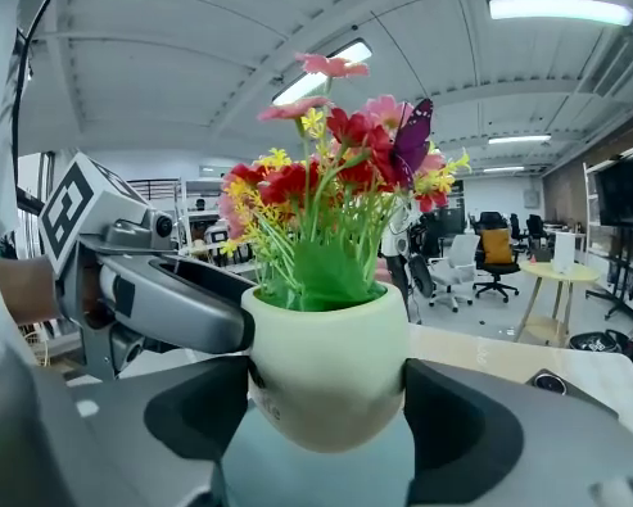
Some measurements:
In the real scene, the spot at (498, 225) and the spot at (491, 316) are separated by 1.47m, point to point.
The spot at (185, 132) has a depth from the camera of 2.69m.
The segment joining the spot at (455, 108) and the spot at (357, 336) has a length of 4.16m.
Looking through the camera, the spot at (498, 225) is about 2.18m away.
